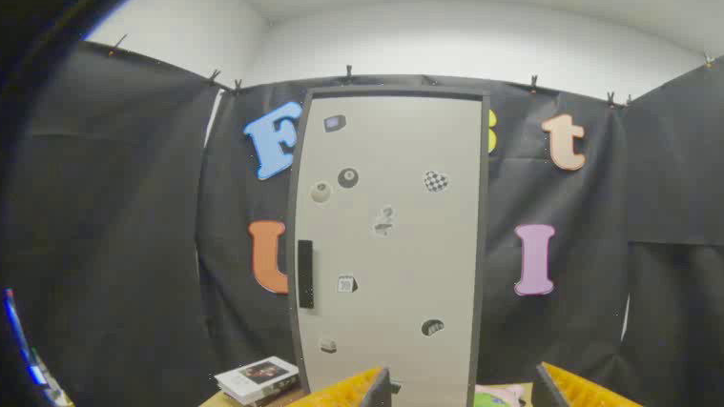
Quick one: depth of the pale flat-fronted shoe cabinet door near x=387, y=256?
551 millimetres or so.
How far back from the lens is pixel x=486, y=376?
Close to 963 millimetres.
How far do you reckon pixel x=213, y=177 is from pixel x=610, y=243?
Straight line: 1671 millimetres.
For this image, determine the depth of pixel x=213, y=177.
Approximately 1247 millimetres.
closest to cam between pixel x=404, y=30 and pixel x=610, y=243?
That would be pixel x=610, y=243.
At what distance from the camera does pixel x=253, y=259 appear?
Roughly 1151 millimetres.
Looking at this photo, what's the depth of pixel x=216, y=256?
Estimated at 1169 millimetres.
